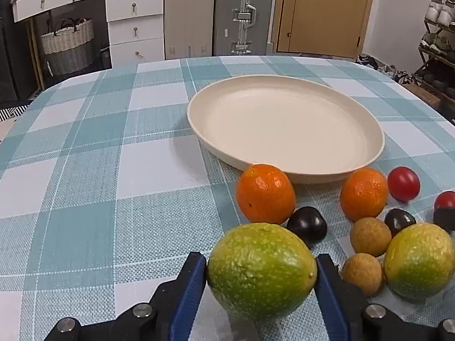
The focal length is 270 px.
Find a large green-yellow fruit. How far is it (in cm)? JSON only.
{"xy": [262, 282], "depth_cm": 9.8}
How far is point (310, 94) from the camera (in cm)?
32.8
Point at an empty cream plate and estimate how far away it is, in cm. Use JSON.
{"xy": [284, 130], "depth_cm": 27.5}
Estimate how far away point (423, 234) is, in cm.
13.4
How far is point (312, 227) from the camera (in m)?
0.166
